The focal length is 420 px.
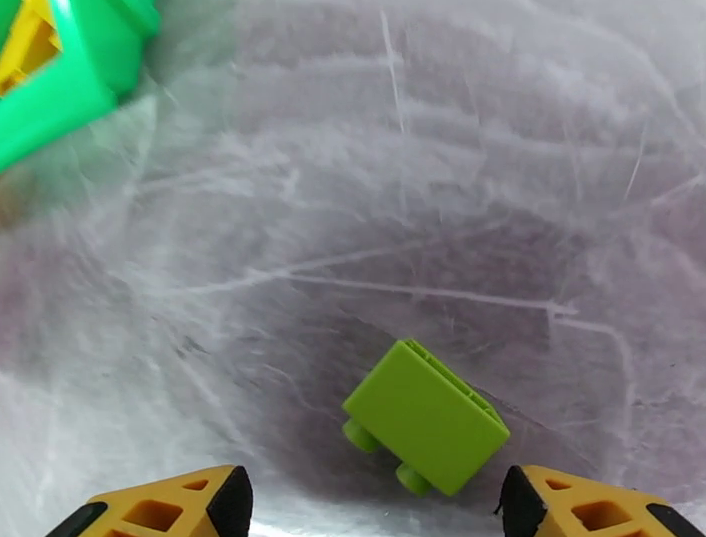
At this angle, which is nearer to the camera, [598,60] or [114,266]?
[598,60]

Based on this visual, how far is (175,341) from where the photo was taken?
0.13m

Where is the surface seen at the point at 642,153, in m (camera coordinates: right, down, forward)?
(0.093, -0.038, 0.108)

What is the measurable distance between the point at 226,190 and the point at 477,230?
79mm

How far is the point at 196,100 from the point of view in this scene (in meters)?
0.14

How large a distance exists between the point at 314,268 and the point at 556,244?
0.07m

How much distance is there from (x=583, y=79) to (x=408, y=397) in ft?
0.38

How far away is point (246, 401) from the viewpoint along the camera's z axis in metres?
0.12

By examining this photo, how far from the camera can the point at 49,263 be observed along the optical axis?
146 mm

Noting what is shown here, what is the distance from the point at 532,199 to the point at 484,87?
40 mm

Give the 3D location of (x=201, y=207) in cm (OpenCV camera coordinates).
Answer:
(-5.0, -2.0, 13.3)

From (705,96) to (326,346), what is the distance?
0.17 m

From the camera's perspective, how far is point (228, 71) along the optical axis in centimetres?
13.9

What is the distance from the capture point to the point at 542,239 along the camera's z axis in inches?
4.38

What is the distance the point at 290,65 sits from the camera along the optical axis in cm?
13.4

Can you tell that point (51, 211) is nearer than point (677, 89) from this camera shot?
No

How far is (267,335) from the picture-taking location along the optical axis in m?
0.12

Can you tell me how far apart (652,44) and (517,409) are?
0.14 meters

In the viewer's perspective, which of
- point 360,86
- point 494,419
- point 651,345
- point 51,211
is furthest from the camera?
point 51,211

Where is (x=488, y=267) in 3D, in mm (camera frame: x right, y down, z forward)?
(37, 0, 113)

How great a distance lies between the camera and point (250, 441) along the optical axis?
12.0 cm

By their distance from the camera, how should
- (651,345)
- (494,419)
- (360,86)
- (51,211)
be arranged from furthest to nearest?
(51,211), (360,86), (651,345), (494,419)

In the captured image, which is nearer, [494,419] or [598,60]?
[494,419]
